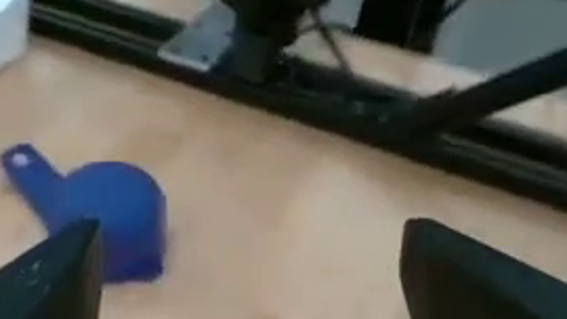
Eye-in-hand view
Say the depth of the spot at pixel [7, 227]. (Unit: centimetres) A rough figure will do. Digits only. 44
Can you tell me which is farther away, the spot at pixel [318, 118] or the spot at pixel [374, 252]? spot at pixel [318, 118]
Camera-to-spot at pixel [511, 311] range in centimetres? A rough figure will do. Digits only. 8
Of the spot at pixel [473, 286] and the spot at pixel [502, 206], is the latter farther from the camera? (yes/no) yes
